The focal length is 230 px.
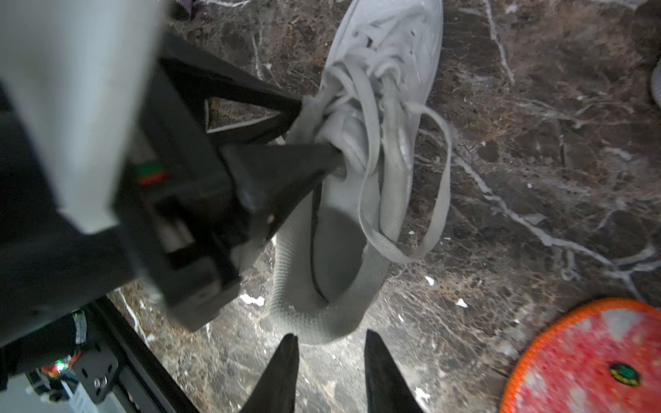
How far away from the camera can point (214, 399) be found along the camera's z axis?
0.256 metres

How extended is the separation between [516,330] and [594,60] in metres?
0.201

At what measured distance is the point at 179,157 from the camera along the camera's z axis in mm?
67

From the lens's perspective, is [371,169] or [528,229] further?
[528,229]

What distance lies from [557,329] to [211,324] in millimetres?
316

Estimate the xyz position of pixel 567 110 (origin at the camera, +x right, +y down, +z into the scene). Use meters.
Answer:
(0.187, -0.074, 0.179)

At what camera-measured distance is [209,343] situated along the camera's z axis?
10.38 inches

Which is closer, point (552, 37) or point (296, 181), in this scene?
point (296, 181)

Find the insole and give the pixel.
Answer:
[340,243]

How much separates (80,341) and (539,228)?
21.23 inches

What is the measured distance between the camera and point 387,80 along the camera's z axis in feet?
0.418

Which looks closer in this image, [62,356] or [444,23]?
[444,23]

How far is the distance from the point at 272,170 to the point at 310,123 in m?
0.057

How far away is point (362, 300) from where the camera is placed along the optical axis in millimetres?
126

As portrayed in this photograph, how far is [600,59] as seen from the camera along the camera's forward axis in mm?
176

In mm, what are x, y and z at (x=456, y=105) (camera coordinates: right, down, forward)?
(115, -88, 205)

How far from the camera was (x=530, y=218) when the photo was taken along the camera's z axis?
18.1 cm

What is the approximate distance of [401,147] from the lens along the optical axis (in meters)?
0.116
